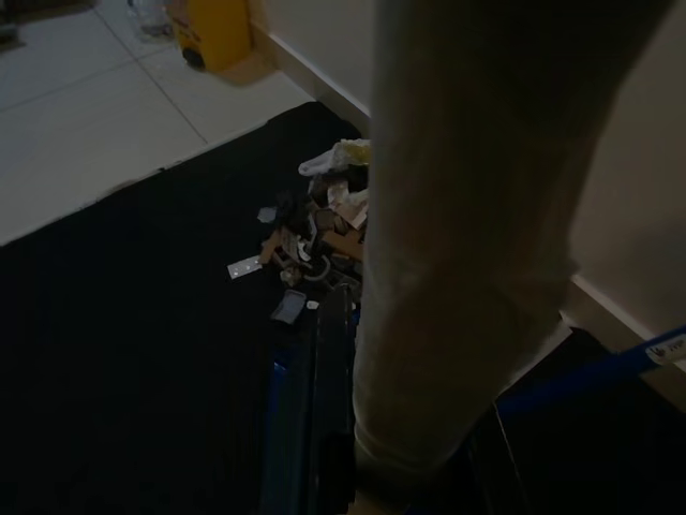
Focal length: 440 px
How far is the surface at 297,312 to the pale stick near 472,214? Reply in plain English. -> Straight-line distance, the surface at 297,312 to the pale stick near 472,214: 80.9 cm.
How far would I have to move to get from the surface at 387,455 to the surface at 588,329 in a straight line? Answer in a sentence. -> A string stretched from the surface at 387,455 to the surface at 588,329 would measure 89.0 cm.
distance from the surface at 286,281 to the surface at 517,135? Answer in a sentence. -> Between the surface at 286,281 and the surface at 517,135, the distance is 84.4 cm.
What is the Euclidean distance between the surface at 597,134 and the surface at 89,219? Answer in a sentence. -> Measured in 3D, the distance from the surface at 597,134 to the surface at 89,219 is 111.4 cm.
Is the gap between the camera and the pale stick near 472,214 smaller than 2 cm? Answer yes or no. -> no
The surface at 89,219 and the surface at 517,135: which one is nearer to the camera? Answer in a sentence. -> Comparing the surface at 89,219 with the surface at 517,135, the nearer to the camera is the surface at 517,135.
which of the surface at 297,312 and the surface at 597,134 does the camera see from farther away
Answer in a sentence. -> Of the pair the surface at 297,312 and the surface at 597,134, the one farther out is the surface at 297,312.
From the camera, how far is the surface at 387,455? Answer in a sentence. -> In this image, the depth of the surface at 387,455 is roughly 6.6 cm.
